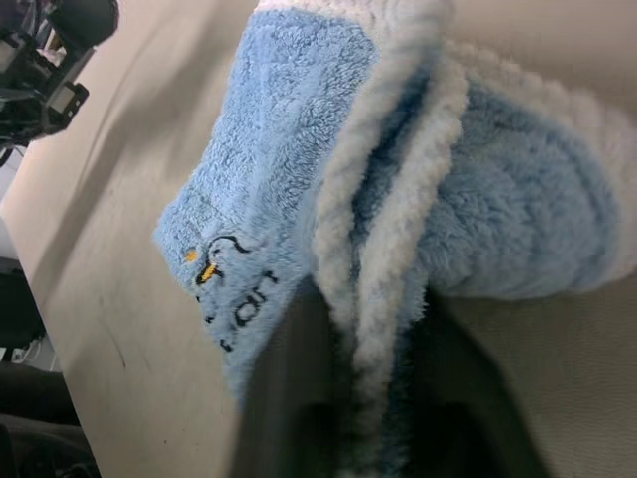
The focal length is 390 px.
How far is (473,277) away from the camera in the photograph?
0.07m

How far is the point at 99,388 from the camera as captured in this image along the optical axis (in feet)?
0.69

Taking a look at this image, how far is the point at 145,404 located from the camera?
17.8cm

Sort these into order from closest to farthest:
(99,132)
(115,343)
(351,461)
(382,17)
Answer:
(351,461) < (382,17) < (115,343) < (99,132)

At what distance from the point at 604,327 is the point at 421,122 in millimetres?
59

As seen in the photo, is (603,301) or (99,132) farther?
(99,132)

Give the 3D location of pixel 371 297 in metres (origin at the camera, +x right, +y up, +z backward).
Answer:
(0.009, -0.010, -0.064)

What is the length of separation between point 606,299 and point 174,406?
15.8 cm

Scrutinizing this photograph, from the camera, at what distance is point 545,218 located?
68mm

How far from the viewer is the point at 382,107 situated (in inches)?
2.81

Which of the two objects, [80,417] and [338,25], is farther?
[80,417]

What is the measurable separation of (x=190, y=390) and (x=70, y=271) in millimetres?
182

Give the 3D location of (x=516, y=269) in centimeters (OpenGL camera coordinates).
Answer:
(3.6, -0.5, -6.9)

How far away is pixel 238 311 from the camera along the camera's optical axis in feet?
0.36

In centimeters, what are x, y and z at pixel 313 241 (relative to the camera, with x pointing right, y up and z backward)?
(0.0, -0.1, -8.3)

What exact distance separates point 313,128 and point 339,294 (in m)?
0.05

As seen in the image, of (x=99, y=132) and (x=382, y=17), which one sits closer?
(x=382, y=17)

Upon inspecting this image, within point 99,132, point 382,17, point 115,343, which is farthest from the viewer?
point 99,132

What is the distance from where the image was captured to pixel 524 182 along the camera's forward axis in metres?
0.07

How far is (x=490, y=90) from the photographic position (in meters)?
0.08

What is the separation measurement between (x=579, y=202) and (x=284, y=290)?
2.59 inches

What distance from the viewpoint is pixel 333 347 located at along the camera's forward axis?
64 mm

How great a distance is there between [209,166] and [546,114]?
0.11 m
